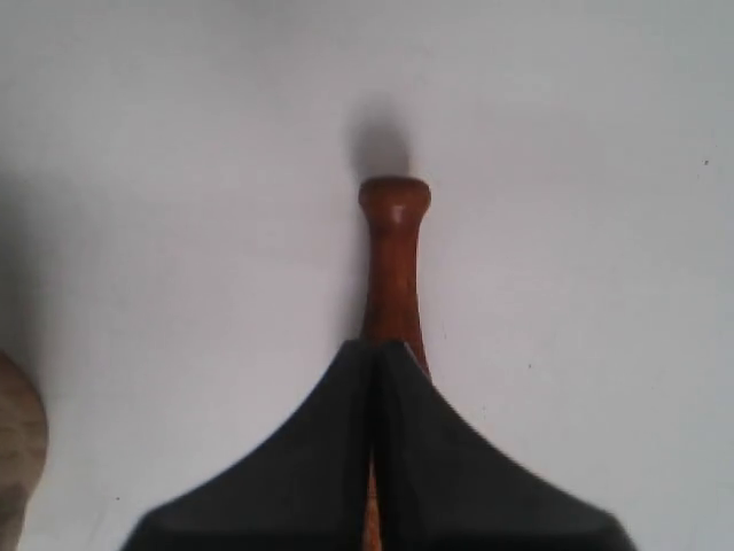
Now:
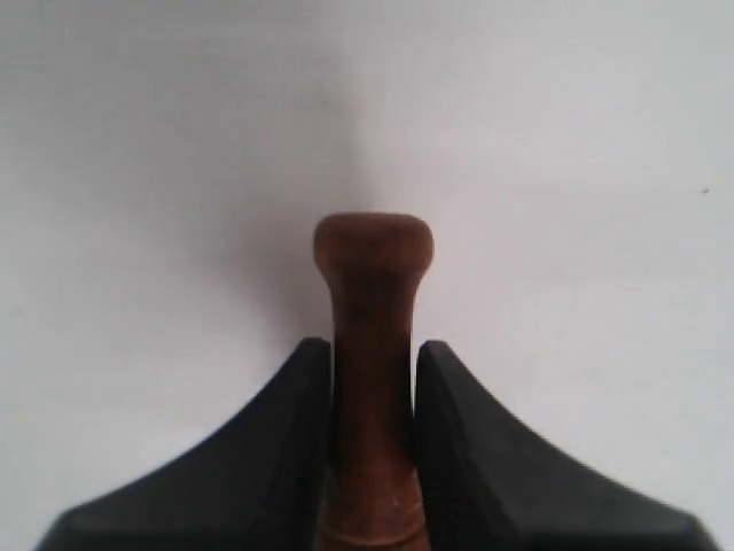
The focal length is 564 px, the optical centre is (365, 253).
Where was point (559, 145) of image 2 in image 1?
[594, 108]
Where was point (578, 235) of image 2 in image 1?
[604, 178]
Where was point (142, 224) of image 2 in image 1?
[298, 140]
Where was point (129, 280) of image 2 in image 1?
[286, 177]
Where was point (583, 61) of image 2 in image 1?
[618, 47]
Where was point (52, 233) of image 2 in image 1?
[243, 141]
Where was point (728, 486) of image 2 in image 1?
[714, 389]
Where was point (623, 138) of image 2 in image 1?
[646, 107]
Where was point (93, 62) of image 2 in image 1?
[278, 31]
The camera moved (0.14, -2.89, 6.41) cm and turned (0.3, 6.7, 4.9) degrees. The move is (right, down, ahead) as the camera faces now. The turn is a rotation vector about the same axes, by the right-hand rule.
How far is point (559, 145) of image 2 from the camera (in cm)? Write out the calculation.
Match in image 1: (594, 108)
Lens distortion: small
Corrected for the turn = (594, 108) rotated by (-0.3, -6.7, -4.9) degrees = (508, 101)
Disparity in x = 508 - 559 = -51 px
Pixels from centre = 508 - 365 = 143 px
Depth = (focal length × move right - pixels from centre × move ahead) / disparity = (564 × 0.14 - 143 × 6.41) / (-51) = (78.96 - 916.63) / (-51) = -837.67 / (-51) = 16.4 cm
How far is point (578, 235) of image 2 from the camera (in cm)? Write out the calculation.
Match in image 1: (604, 178)
Lens distortion: small
Corrected for the turn = (604, 178) rotated by (-0.3, -6.7, -4.9) degrees = (523, 167)
Disparity in y = 167 - 235 = -68 px
Pixels from centre = 167 - 253 = -86 px
Depth = (focal length × move down - pixels from centre × move ahead) / disparity = (564 × (-2.89) - (-86) × 6.41) / (-68) = (-1629.96 - (-551.26)) / (-68) = -1078.7 / (-68) = 15.9 cm
